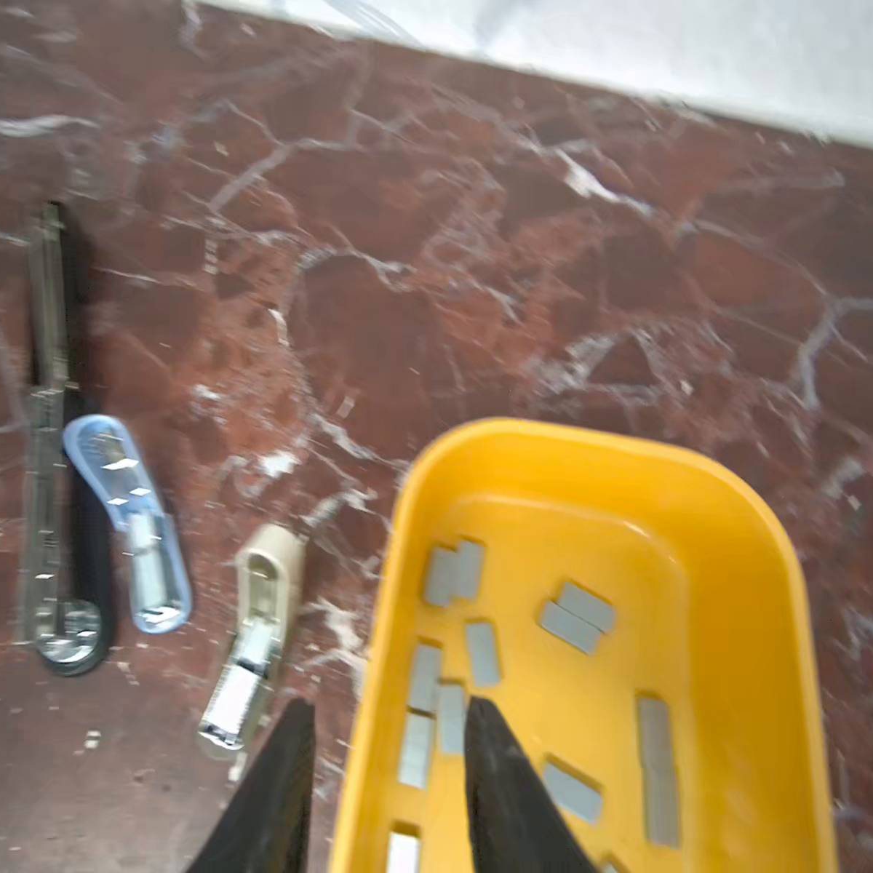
Query: Want the yellow tray located at x=618, y=513 farther from the image centre? Push it from which side, right or left?
Result: left
Query: Which side edge of the image, left or right, would the yellow tray located at x=618, y=513 reach if pushed sideways along the longest route out?
Result: left
